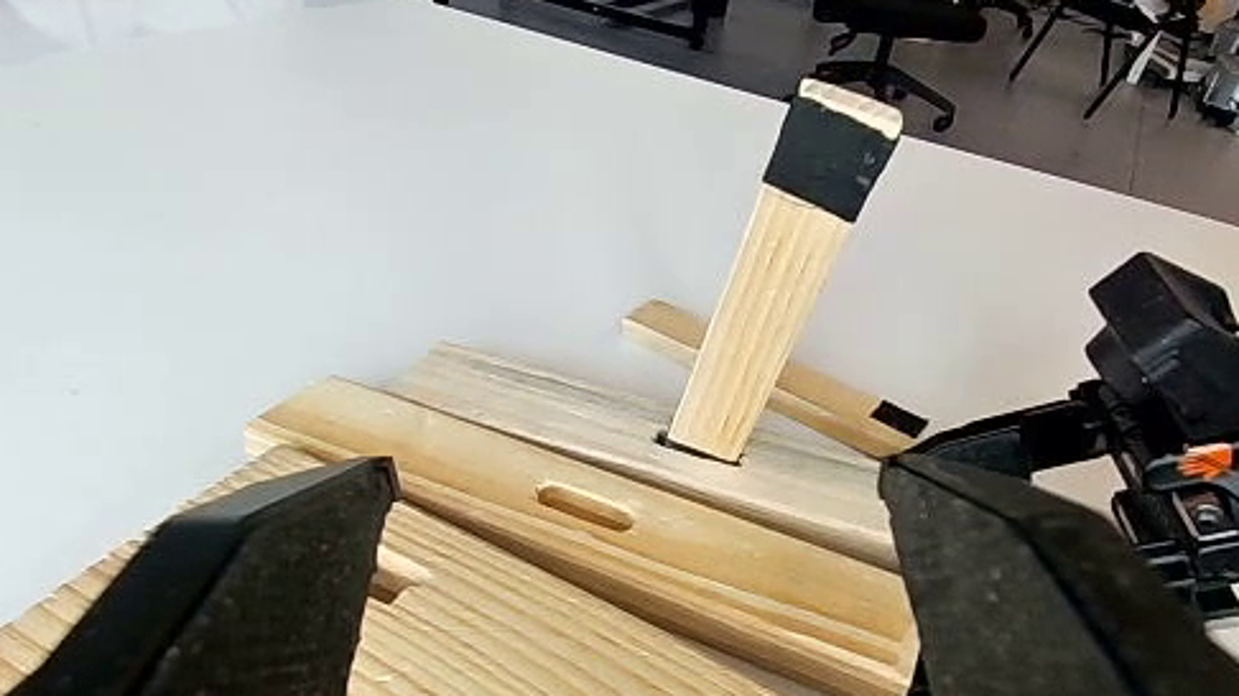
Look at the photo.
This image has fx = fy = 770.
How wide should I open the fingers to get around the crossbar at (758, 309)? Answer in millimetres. I'd estimate 27 millimetres.
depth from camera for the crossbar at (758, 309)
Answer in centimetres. 23.7 centimetres or so.
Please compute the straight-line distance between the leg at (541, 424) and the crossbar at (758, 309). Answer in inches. 3.5 inches or so.
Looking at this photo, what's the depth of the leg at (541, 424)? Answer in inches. 10.9 inches or so.
